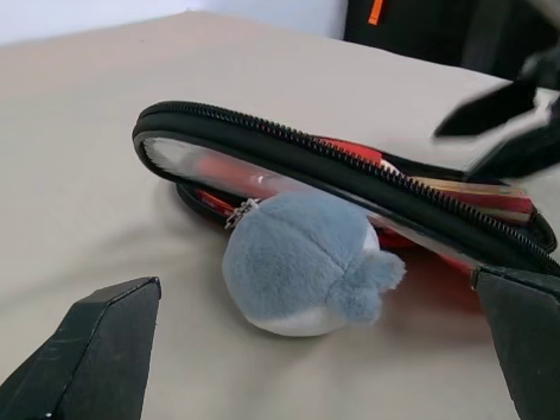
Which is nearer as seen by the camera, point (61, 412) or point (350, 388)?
point (61, 412)

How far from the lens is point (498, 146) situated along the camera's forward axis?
252mm

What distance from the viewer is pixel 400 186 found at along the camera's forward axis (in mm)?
139

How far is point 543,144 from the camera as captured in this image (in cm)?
23.8

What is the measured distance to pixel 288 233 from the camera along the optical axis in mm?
203

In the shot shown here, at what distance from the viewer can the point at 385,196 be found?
0.142 metres

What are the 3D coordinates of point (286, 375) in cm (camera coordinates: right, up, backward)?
(0.3, -7.4, -20.6)

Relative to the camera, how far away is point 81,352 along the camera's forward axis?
65mm

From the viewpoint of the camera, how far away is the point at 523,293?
8.7cm

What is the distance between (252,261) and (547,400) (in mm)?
140

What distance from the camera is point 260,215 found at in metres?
0.213

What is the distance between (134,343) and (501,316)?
0.073 m

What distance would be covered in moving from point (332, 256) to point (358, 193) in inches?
2.23

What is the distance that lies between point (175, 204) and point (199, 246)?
1.92 inches

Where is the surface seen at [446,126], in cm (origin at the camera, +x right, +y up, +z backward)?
(11.2, 5.6, -31.9)

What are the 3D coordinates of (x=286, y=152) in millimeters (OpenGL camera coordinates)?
(2, 17, -144)

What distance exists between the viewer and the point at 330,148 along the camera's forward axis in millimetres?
145

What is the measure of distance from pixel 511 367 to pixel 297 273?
11.4 centimetres
